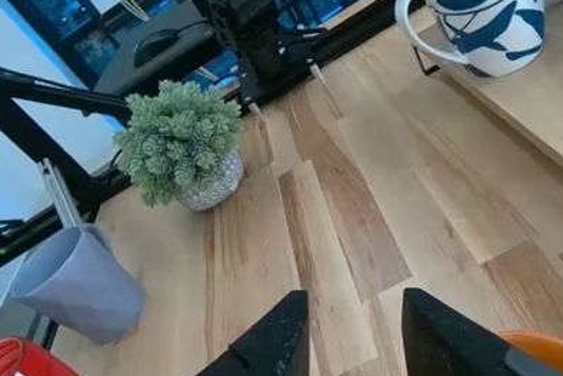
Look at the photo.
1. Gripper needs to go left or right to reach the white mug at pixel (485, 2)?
For the white mug at pixel (485, 2), it's right.
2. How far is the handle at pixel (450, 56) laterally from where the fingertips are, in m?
0.108 meters right, roughly.
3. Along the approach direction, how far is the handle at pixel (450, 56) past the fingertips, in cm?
Estimated 33.7 centimeters.
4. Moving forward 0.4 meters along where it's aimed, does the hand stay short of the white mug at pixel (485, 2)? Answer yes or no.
No
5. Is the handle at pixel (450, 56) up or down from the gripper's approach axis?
It's up in the gripper's frame.
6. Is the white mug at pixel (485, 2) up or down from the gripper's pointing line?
Shift up.
